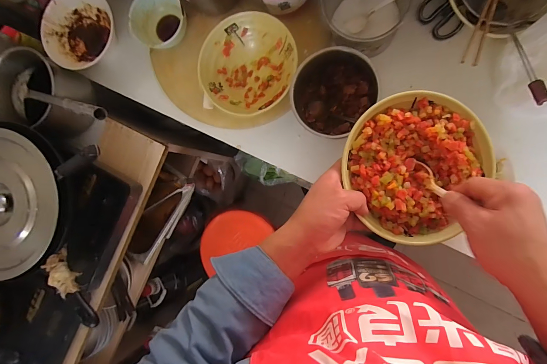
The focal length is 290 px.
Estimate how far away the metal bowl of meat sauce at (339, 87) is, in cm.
54.7
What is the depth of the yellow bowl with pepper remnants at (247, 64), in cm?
58.4
